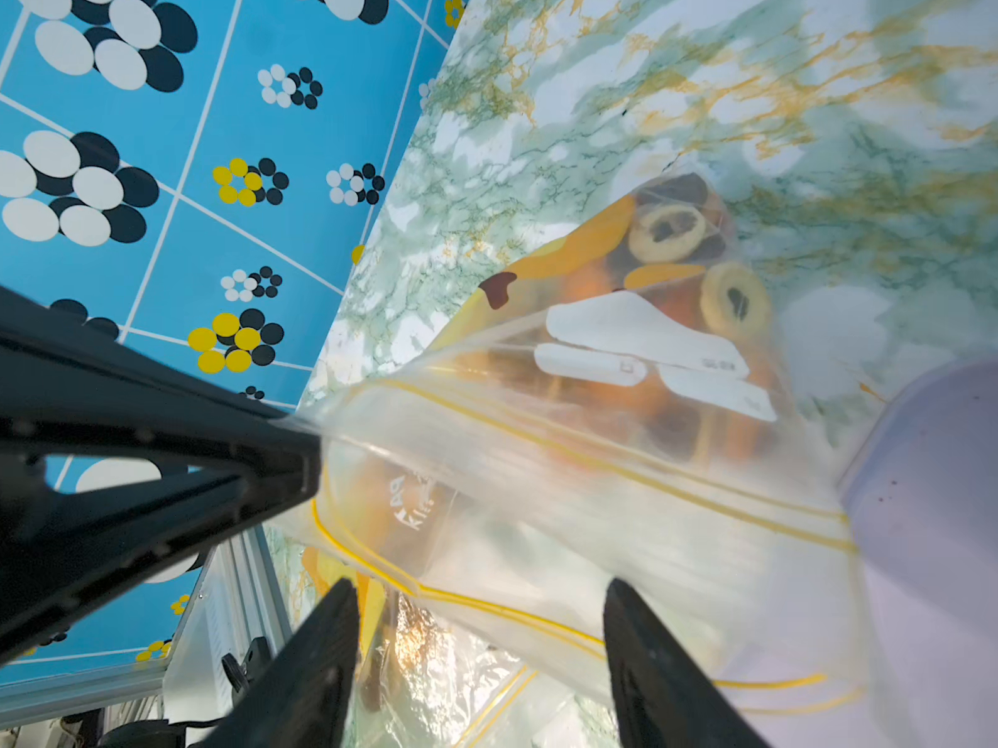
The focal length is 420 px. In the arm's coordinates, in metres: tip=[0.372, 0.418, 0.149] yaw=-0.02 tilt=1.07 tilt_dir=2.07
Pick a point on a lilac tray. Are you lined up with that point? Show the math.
Lilac tray: at (946, 482)
Where the gripper would land, going straight down: (672, 581)
Error right in the picture ~ 0.093 m
Error up in the picture ~ 0.031 m
Picture right, in the arm's axes = (cos(yaw), sin(yaw)) = (cos(-0.02), sin(-0.02)) = (1.000, -0.020)
Picture up, in the arm's axes = (-sin(yaw), cos(yaw)) = (0.020, 1.000)
Move = error right * picture right + error up * picture up = 0.093 * (1.000, -0.020) + 0.031 * (0.020, 1.000) = (0.094, 0.029) m
Goal = tip + move = (0.372, 0.418) + (0.094, 0.029) = (0.466, 0.447) m
Distance to move = sqrt(0.094**2 + 0.029**2) = 0.098 m
Lined up (within 0.02 m)? 0.098 >= 0.02, so no
